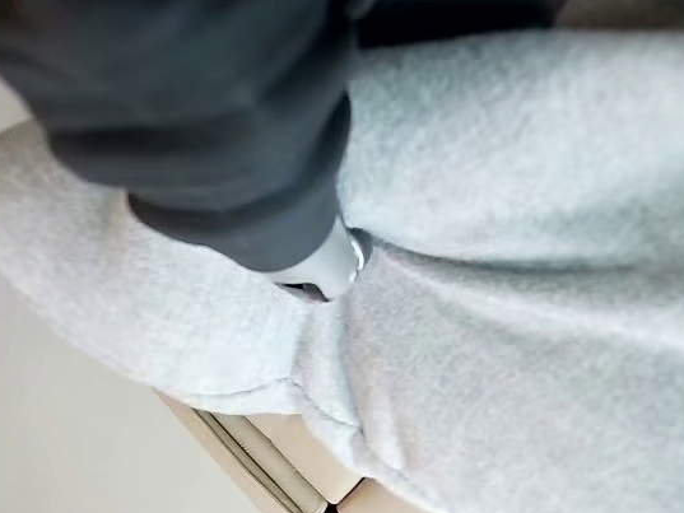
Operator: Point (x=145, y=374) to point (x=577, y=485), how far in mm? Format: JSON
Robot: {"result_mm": 113}
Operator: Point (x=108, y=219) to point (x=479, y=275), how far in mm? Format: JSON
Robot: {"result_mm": 83}
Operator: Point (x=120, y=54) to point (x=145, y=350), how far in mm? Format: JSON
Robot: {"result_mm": 82}
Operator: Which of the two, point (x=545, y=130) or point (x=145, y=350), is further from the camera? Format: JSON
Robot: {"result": "point (x=145, y=350)"}
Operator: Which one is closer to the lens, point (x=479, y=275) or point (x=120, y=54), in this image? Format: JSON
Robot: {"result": "point (x=120, y=54)"}
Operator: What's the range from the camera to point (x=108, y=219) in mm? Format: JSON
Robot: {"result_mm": 86}
